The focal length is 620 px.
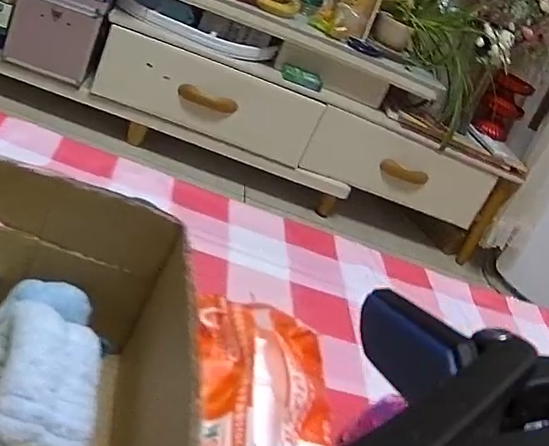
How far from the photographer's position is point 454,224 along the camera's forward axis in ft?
5.372

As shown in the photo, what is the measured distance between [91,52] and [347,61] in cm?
58.4

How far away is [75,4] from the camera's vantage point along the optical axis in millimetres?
1237

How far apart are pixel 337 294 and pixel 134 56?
3.229 feet

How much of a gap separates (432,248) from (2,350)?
4.971 ft

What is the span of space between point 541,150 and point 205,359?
1486mm

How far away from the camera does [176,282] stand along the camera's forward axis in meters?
0.269

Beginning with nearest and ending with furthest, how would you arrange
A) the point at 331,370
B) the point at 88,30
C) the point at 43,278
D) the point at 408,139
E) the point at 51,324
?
the point at 51,324 < the point at 43,278 < the point at 331,370 < the point at 88,30 < the point at 408,139

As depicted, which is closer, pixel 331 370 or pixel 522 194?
pixel 331 370

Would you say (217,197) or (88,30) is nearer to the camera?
(217,197)

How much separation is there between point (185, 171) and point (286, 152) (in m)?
0.243

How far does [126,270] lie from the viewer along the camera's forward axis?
0.303 metres

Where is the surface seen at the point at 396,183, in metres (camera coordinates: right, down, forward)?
(0.306, -0.093, 1.538)

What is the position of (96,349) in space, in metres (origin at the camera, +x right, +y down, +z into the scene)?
(-0.080, 0.059, 0.273)

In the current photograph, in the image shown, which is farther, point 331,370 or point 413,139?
point 413,139

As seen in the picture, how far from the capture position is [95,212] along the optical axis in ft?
0.943

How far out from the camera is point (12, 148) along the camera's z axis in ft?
1.518

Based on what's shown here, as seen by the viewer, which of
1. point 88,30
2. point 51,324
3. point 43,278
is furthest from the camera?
point 88,30

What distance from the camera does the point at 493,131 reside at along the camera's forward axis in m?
1.696

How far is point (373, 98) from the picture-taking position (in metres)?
1.478

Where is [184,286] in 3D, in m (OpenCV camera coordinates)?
(-0.037, 0.027, 0.260)

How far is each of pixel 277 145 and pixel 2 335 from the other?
1.220m

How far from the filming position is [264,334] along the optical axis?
0.302 meters
